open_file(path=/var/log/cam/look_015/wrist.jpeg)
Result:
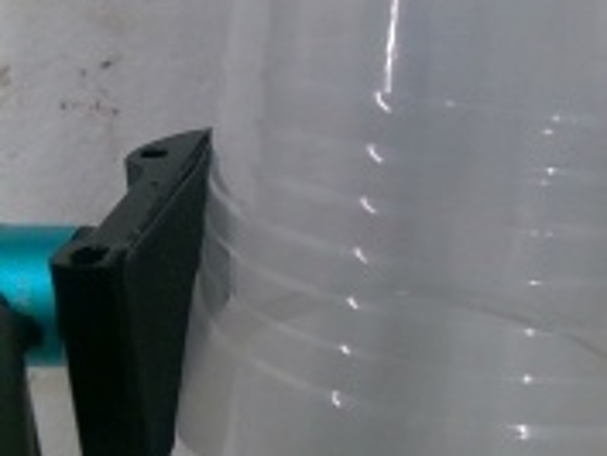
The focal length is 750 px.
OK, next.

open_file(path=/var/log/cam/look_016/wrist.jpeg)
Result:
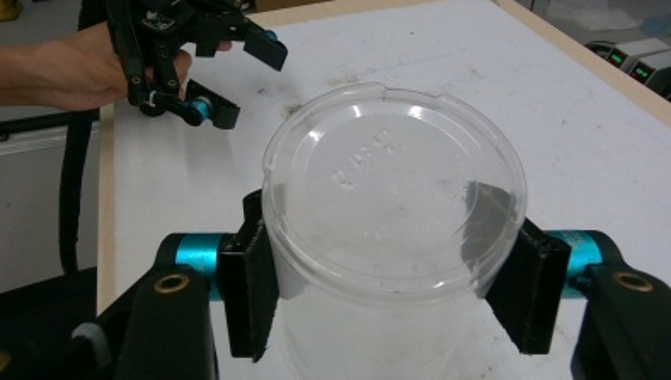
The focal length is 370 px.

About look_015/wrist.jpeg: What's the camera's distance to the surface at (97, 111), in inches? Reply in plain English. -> Estimated at 7 in.
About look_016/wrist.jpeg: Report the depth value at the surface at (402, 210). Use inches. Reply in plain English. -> I'd estimate 3 in.
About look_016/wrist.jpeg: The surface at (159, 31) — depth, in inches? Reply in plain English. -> Somewhere near 11 in.
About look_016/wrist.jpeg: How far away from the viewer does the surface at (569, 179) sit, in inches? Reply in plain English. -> Looks like 12 in.
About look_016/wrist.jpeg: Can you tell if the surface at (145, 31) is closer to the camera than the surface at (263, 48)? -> Yes.
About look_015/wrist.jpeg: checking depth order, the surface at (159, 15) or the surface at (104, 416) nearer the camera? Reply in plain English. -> The surface at (104, 416) sits closer.
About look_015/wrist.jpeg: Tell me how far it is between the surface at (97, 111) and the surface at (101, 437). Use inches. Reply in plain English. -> I'd say 4 in.
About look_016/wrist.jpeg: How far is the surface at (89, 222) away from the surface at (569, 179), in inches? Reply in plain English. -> Looks like 44 in.
